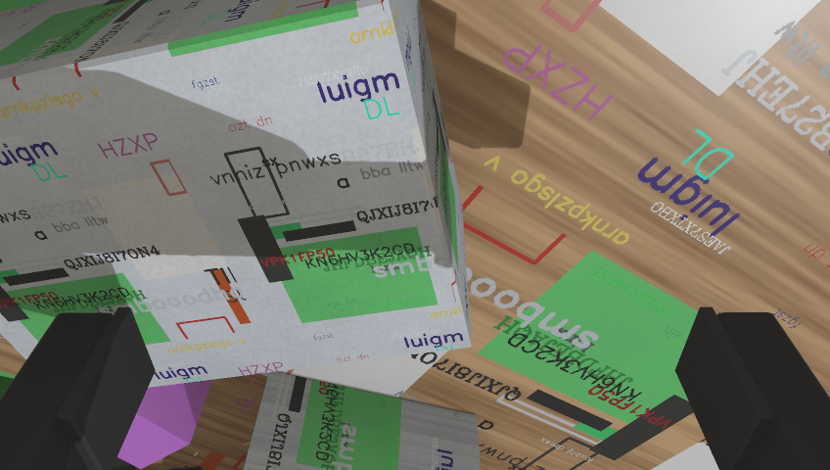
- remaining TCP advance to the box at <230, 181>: 8 millimeters
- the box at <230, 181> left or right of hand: left
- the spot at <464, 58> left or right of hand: right
